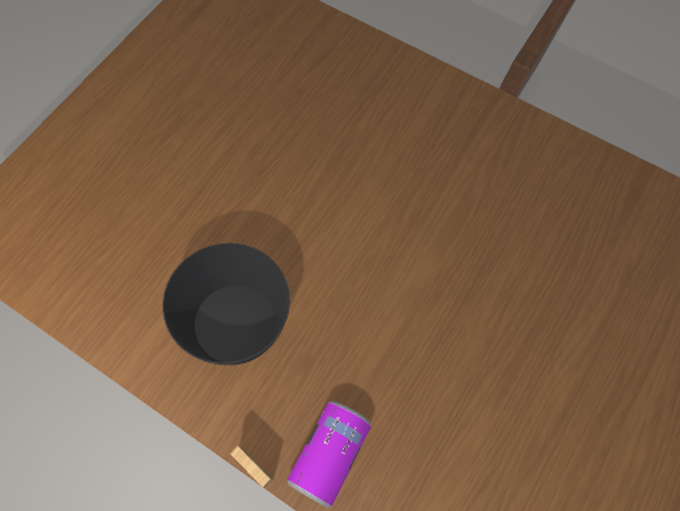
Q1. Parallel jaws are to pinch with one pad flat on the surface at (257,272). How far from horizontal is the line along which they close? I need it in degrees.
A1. 12°

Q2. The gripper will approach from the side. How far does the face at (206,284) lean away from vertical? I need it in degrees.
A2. 13°

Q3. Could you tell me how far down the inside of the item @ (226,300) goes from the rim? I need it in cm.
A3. 10.4 cm

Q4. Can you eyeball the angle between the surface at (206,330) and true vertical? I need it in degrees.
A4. 90°

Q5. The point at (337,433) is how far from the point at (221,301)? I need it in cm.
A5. 26.5 cm

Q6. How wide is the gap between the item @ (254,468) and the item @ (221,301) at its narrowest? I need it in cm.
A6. 10.0 cm

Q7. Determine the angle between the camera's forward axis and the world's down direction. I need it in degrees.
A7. 24°

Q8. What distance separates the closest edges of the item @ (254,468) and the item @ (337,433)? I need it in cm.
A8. 1.9 cm

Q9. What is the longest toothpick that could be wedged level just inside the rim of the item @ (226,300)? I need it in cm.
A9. 16.3 cm

